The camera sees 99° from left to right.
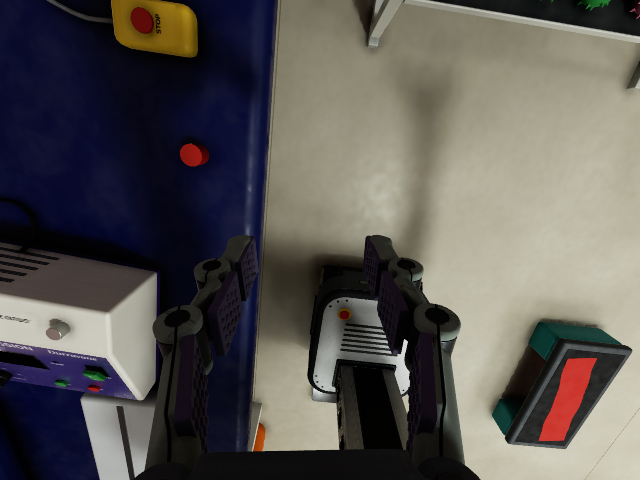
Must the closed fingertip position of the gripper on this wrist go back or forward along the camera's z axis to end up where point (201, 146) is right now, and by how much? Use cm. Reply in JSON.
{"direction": "forward", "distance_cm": 23.9}

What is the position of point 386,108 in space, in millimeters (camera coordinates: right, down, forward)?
(225, -444, 934)

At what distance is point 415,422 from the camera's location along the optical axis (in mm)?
69

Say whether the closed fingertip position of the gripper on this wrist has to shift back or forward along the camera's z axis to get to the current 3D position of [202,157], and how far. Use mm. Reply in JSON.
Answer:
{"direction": "forward", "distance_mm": 232}

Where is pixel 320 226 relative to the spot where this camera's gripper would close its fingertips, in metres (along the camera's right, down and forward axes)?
(0.007, -0.067, 0.945)

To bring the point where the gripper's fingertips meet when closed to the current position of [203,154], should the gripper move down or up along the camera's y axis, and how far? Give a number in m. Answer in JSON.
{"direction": "up", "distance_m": 0.130}

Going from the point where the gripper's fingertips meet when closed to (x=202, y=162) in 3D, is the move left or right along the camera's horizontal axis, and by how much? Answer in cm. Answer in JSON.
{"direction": "left", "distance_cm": 15.6}

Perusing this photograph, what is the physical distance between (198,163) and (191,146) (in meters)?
0.02

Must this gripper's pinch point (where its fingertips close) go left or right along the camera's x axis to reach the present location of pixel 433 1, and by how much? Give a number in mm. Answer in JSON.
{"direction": "right", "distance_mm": 243}

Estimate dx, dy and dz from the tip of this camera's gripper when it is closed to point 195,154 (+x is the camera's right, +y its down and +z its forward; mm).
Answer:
(-161, -128, 229)

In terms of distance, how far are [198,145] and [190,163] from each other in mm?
27

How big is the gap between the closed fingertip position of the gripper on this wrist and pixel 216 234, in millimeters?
337

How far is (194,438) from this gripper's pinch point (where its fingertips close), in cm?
8.4

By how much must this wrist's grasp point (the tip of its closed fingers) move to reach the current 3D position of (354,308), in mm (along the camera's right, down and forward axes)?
(120, 215, 788)

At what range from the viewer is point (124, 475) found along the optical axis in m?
0.59

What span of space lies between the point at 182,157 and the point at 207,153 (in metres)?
0.03

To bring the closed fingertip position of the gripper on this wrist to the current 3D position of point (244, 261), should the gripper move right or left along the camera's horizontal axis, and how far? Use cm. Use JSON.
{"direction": "left", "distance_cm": 3.0}

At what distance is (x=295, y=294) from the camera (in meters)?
1.20

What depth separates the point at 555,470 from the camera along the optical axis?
162.9 cm

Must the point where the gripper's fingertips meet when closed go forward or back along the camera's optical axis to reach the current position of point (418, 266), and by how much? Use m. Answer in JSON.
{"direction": "back", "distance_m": 0.019}
